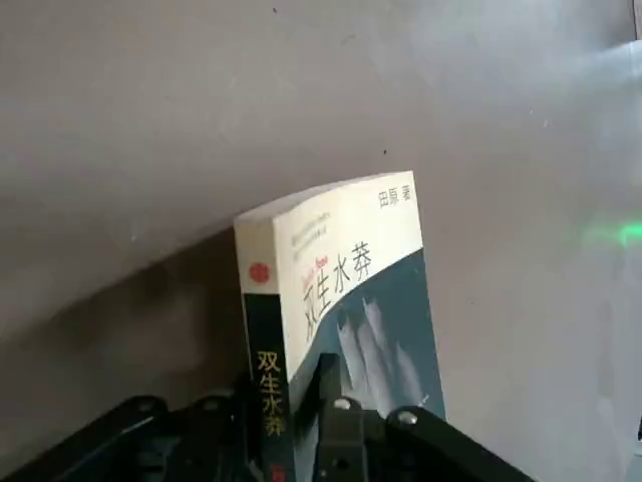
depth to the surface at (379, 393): 19.7 centimeters
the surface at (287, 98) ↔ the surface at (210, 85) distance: 4.2 centimeters
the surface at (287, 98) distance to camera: 19.6 centimeters
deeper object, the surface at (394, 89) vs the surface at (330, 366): the surface at (394, 89)
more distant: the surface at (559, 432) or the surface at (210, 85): the surface at (559, 432)
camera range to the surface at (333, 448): 8.4 centimeters
